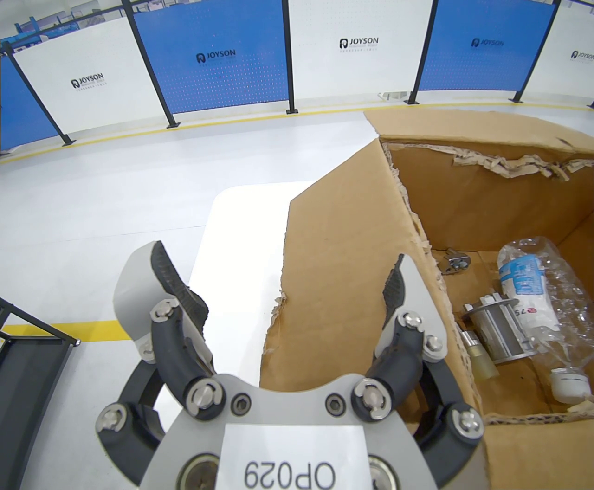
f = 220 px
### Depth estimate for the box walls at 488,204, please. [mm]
253 mm

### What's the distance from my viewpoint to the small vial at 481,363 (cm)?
20.0 cm

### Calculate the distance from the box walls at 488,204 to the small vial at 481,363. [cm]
17.8 cm

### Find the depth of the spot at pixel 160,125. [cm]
262.7 cm

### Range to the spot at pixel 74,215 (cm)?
161.7 cm

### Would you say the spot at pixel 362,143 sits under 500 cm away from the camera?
yes

